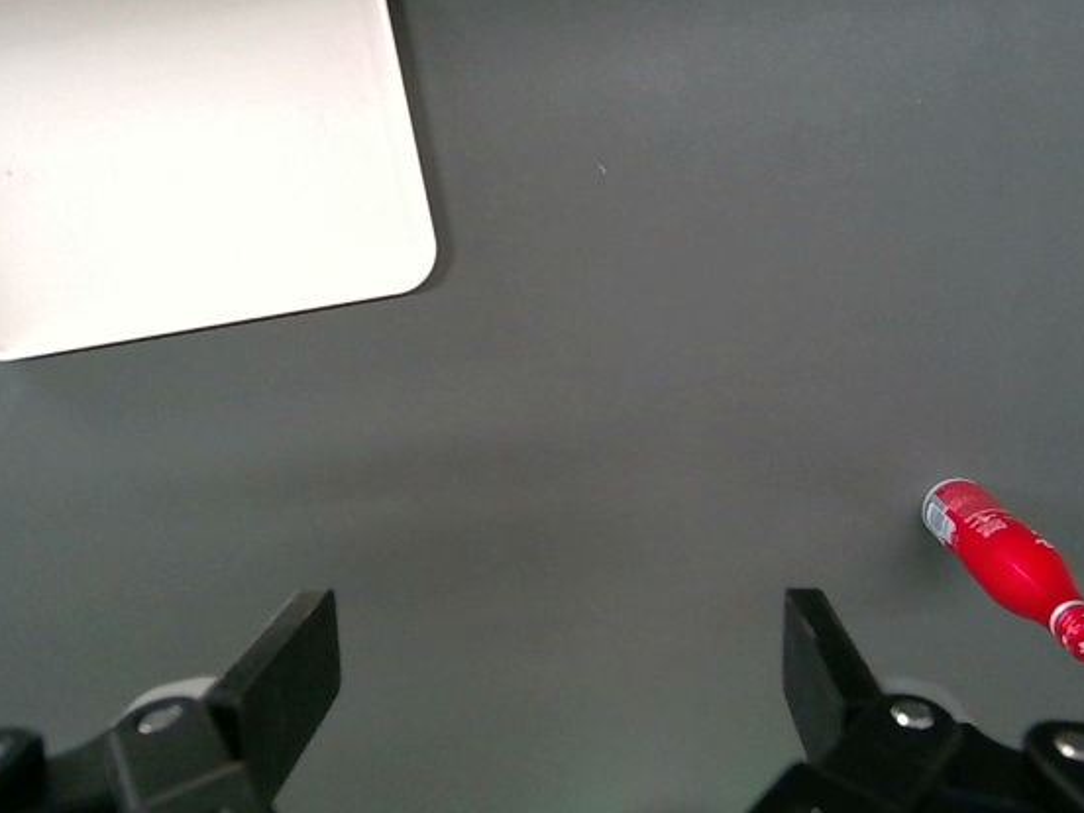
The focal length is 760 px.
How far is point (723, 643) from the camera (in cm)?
61.7
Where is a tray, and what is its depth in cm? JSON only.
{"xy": [191, 150], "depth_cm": 54.9}
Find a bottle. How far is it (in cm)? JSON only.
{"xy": [1016, 566], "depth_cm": 47.3}
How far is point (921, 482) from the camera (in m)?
0.591
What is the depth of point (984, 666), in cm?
61.9
